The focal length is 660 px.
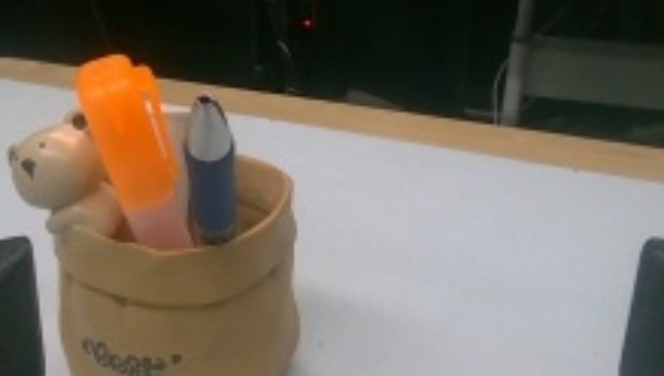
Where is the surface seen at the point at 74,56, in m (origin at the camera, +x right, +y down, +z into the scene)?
(-0.588, -0.301, 1.460)

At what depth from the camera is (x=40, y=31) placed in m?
1.38

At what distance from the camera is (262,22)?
1929 mm

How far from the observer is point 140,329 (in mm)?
192

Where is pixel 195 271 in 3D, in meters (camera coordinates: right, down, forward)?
(-0.039, 0.023, 0.181)

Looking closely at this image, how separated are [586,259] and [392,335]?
108 millimetres

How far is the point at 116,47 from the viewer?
1.52m

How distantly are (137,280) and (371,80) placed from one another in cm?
196.4

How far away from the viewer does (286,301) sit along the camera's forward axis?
0.22m

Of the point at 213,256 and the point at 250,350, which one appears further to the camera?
the point at 250,350

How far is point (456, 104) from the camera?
187.9 cm

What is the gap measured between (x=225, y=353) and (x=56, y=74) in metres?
0.53

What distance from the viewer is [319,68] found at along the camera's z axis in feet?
7.26

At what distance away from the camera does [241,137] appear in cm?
44.3

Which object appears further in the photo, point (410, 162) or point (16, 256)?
point (410, 162)

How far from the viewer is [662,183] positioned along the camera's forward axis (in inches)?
15.14

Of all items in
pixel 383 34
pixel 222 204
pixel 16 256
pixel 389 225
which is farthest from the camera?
pixel 383 34

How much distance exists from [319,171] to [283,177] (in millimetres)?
181

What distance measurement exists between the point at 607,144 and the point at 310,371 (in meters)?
0.32

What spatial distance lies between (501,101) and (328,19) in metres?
0.64

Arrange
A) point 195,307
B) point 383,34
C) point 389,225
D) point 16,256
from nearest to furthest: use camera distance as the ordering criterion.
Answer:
1. point 16,256
2. point 195,307
3. point 389,225
4. point 383,34

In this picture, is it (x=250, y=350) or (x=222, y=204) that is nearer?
(x=222, y=204)

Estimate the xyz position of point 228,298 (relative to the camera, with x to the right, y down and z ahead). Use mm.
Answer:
(-30, 32, 190)
